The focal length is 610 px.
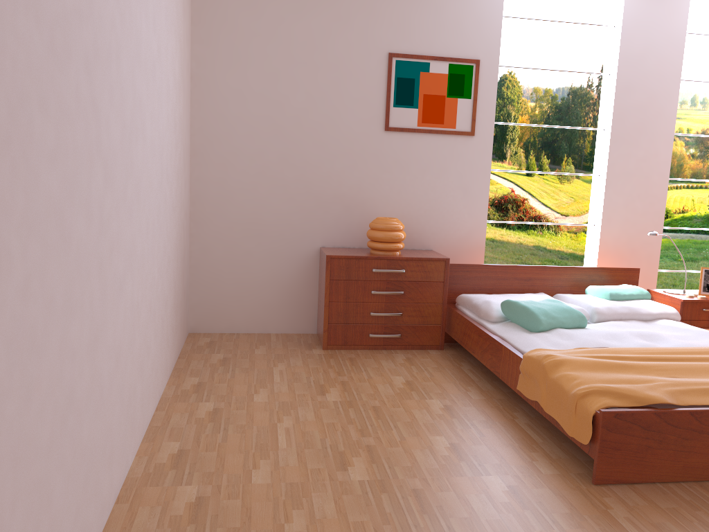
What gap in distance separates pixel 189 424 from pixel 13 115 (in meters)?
1.86

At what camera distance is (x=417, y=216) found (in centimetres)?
436

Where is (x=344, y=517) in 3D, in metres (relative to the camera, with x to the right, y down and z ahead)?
(-0.03, 0.84, 2.04)

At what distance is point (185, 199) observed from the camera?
385cm

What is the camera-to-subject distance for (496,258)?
6703 mm

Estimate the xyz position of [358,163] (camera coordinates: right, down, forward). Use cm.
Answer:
(3, -71, 424)

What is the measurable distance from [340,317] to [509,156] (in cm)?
347

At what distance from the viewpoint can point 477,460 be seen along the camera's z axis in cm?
250

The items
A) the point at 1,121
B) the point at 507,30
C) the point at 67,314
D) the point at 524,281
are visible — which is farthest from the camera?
the point at 507,30

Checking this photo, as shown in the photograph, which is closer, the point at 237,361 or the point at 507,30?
the point at 237,361

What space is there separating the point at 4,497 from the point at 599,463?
2.00m

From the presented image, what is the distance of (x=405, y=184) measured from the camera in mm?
4311

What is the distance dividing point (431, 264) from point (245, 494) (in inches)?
86.7

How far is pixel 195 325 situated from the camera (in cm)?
424

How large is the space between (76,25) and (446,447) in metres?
2.05

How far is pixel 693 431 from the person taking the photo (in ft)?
7.77

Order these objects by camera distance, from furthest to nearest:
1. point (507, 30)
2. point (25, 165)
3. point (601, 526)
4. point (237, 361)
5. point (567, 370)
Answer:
point (507, 30)
point (237, 361)
point (567, 370)
point (601, 526)
point (25, 165)

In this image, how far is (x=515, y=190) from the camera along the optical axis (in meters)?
6.61

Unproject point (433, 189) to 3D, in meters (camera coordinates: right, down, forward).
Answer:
(0.56, -0.54, 4.34)

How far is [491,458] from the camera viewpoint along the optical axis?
2.53 m

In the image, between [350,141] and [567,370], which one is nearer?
[567,370]

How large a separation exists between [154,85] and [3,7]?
160cm
